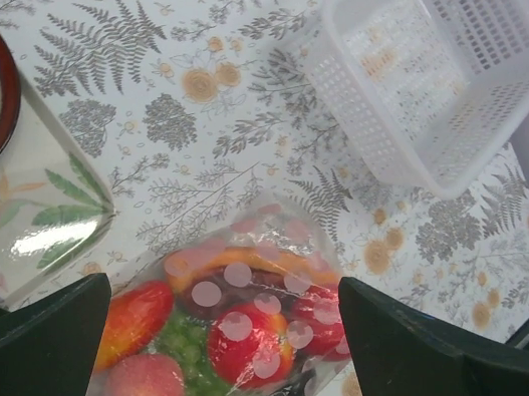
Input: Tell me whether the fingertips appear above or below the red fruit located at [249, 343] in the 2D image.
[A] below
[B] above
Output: B
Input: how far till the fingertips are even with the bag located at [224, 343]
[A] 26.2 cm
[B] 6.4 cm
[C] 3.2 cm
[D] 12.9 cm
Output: B
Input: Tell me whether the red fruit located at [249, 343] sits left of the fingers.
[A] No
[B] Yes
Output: A
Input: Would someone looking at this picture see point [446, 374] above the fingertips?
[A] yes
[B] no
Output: B
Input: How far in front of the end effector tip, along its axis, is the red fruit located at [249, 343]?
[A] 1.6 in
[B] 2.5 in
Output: B
